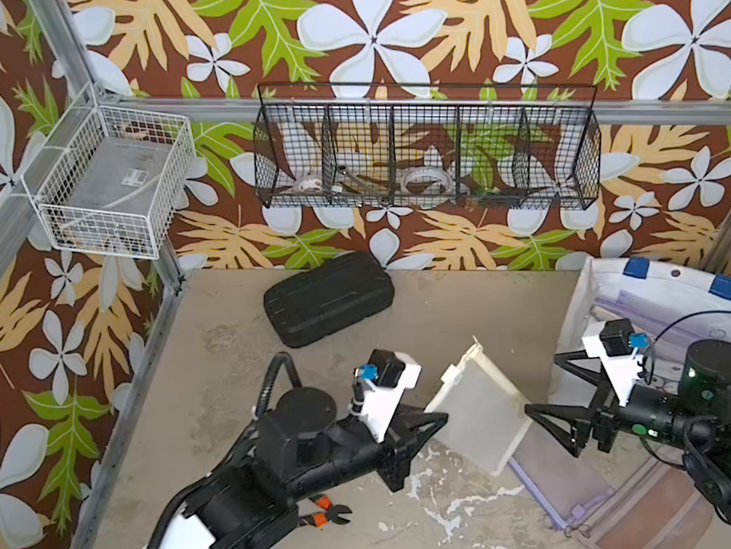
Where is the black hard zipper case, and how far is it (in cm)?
(358, 283), 114.6 cm
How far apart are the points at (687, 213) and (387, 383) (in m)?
0.884
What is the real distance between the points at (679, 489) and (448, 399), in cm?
51.2
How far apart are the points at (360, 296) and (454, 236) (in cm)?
24.8
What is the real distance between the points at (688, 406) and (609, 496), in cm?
39.3
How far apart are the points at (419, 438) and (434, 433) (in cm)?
1.9
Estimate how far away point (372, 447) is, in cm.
59.1
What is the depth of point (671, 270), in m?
0.940
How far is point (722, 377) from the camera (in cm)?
52.7
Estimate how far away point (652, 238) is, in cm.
120.2
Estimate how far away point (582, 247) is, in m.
1.216
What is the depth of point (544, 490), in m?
0.922
